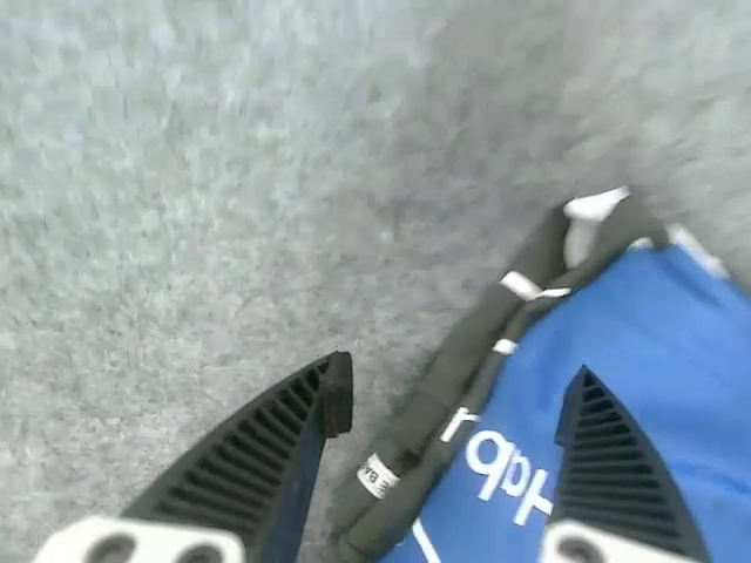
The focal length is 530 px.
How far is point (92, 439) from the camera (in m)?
0.172
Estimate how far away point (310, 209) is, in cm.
17.2
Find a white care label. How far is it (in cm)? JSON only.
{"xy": [377, 477], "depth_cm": 17.5}
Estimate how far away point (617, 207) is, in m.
0.173
